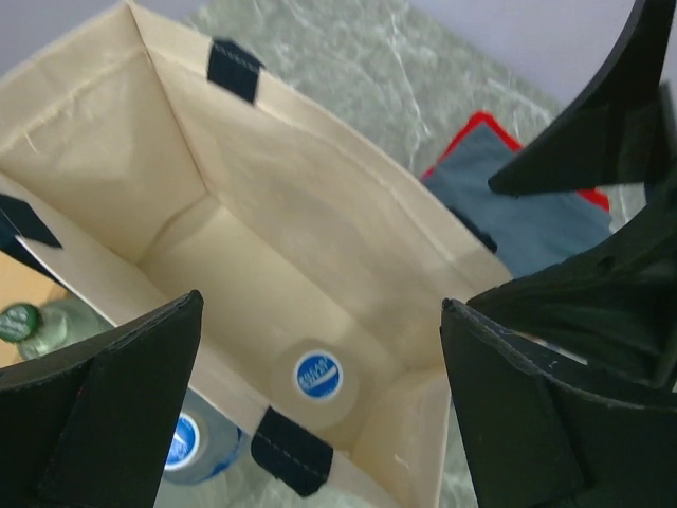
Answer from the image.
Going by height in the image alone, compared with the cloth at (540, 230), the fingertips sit lower.
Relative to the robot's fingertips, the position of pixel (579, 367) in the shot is lower.
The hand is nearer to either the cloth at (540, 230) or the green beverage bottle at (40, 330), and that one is the green beverage bottle.
